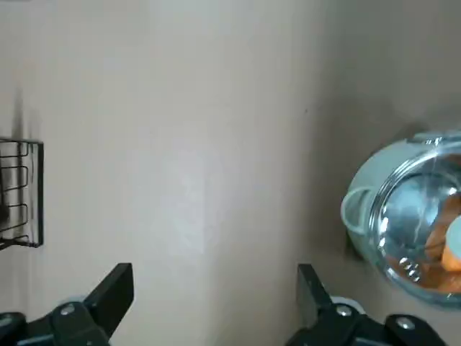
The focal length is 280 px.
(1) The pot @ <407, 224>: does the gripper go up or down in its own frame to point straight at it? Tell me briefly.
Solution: Move down.
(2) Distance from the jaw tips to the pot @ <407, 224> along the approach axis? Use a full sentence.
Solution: In the pointing direction, the distance still to close between the jaws and the pot @ <407, 224> is 32.1 cm.
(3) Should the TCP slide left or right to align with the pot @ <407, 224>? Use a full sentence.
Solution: With the gripper as reference, the pot @ <407, 224> sits to the right.
